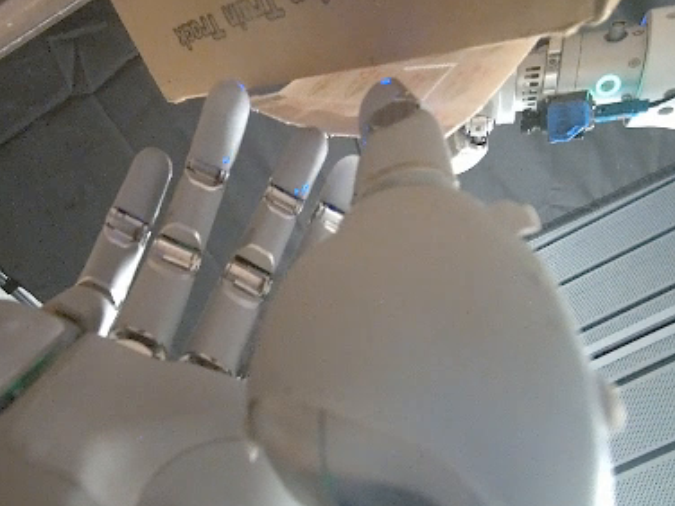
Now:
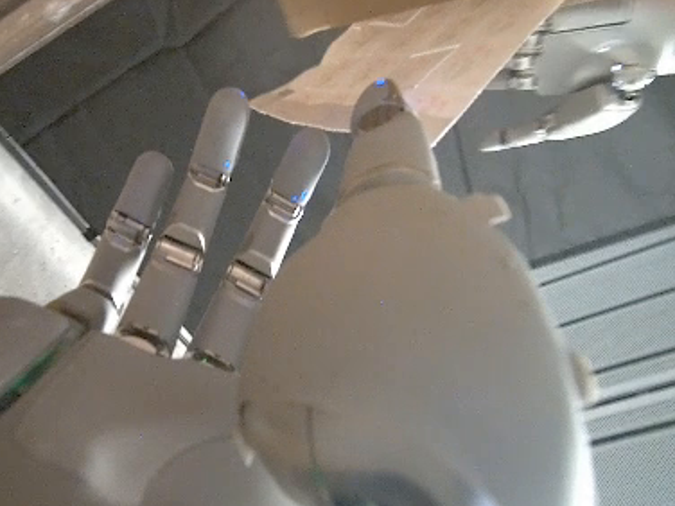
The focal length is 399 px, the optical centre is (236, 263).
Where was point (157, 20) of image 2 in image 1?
[64, 69]
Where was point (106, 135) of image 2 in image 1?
[20, 183]
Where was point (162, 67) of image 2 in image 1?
[73, 113]
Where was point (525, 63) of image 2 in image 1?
hidden
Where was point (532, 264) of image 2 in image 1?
hidden
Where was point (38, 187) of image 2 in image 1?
out of view
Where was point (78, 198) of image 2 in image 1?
out of view
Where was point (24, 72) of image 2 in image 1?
out of view
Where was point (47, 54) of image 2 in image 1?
out of view
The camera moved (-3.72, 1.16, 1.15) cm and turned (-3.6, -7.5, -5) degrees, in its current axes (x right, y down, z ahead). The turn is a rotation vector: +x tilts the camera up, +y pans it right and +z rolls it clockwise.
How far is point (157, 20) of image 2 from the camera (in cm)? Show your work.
In image 1: (64, 69)
Lens distortion: small, but non-square pixels can throw off triangulation
Estimated depth: about 63.8 cm
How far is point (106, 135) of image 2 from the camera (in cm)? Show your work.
In image 1: (20, 183)
Lens distortion: small, but non-square pixels can throw off triangulation
Estimated depth: about 75.2 cm
